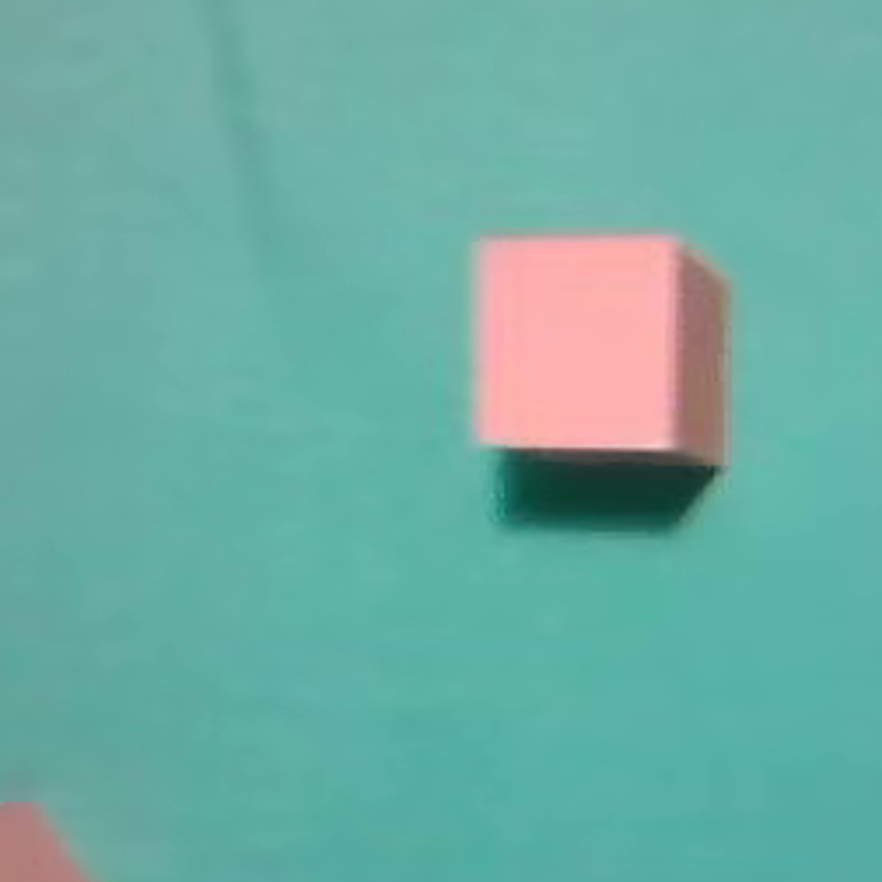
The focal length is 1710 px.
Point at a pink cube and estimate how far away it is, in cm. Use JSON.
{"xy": [603, 351], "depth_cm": 24.1}
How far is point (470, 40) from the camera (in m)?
0.276
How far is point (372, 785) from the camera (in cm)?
29.2
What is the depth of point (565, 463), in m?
0.276
